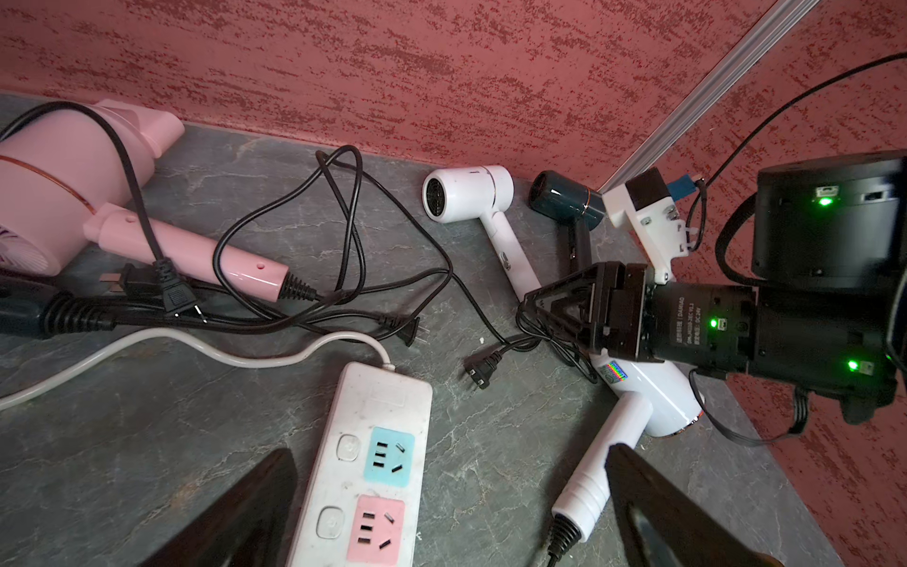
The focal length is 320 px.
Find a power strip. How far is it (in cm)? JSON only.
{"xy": [360, 506], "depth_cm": 21.6}
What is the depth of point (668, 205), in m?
0.25
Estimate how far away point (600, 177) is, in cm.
72.8
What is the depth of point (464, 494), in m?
0.28
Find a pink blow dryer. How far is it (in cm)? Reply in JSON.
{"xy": [77, 199], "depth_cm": 22.0}
